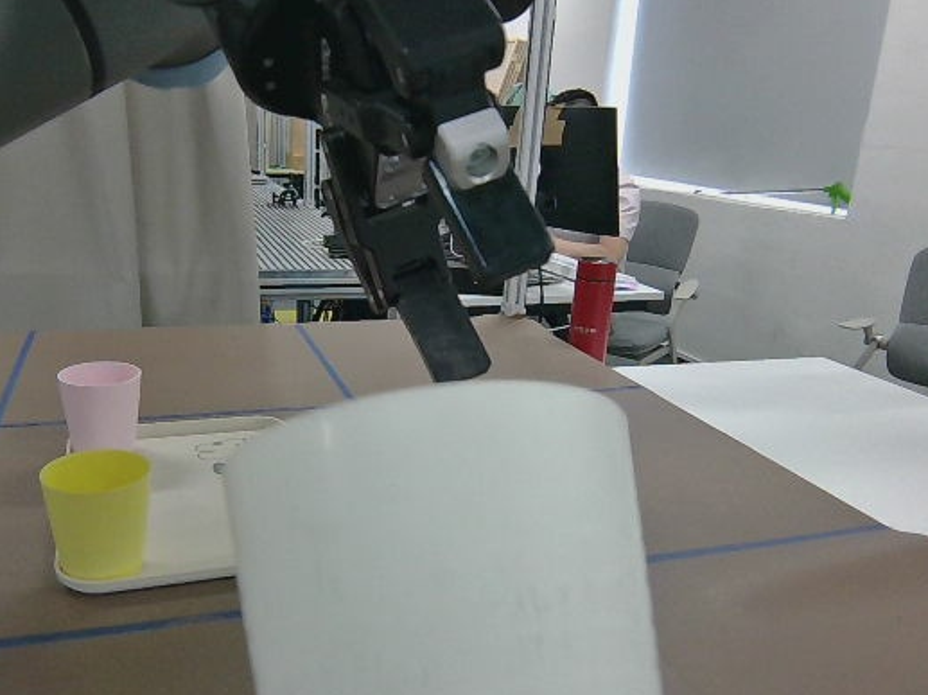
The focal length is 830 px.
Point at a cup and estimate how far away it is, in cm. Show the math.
Pixel: (96, 492)
Edges: (95, 451), (95, 579)
Size in the image = 579 − 451 = 128 px
Real size ≈ 9.6 cm
Depth = focal length × real size / size in the image = 830 × 9.6 / 128 = 62.2 cm
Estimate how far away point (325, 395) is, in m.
1.034
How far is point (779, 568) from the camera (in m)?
0.683
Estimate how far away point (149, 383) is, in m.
1.051
